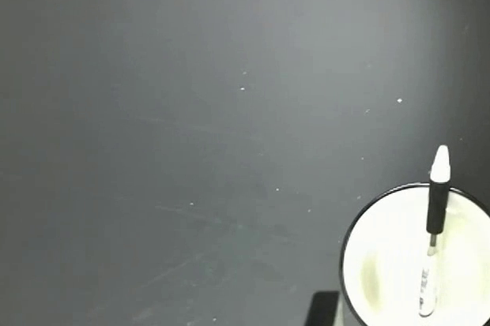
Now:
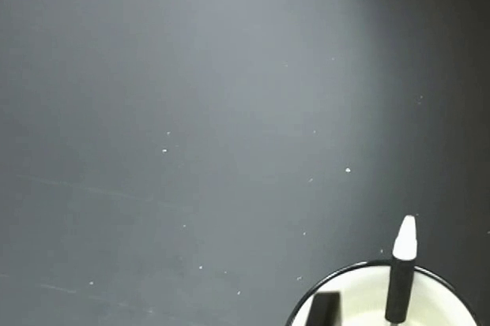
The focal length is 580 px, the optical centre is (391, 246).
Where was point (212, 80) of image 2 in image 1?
[278, 20]
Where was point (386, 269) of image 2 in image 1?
[425, 190]
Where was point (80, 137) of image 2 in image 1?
[172, 79]
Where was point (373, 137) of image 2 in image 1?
[422, 68]
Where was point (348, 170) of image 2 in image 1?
[400, 100]
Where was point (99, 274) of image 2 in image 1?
[197, 195]
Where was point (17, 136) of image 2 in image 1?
[122, 79]
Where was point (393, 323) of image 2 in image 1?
[433, 234]
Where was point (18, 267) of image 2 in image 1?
[134, 191]
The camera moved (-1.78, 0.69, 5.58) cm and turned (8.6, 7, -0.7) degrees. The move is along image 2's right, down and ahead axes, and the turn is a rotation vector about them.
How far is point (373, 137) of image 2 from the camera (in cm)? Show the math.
Same point in image 1: (422, 68)
Lens distortion: small
Without the rotation = (422, 68) rotated by (-8.6, -7, 0.7) degrees = (353, 160)
Shift in y = 160 - 137 = 23 px
Pixels from centre = 160 - 246 = -86 px
Depth = (focal length * move down - pixels from centre * move ahead) / shift = (580 * 0.69 - (-86) * 5.58) / 23 = (400.2 - (-479.88)) / 23 = 880.08 / 23 = 38.3 cm
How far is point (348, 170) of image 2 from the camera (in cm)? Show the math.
Same point in image 1: (400, 100)
Lens distortion: small
Without the rotation = (400, 100) rotated by (-8.6, -7, 0.7) degrees = (331, 189)
Shift in y = 189 - 170 = 19 px
Pixels from centre = 189 - 246 = -57 px
Depth = (focal length * move down - pixels from centre * move ahead) / shift = (580 * 0.69 - (-57) * 5.58) / 19 = (400.2 - (-318.06)) / 19 = 718.26 / 19 = 37.8 cm
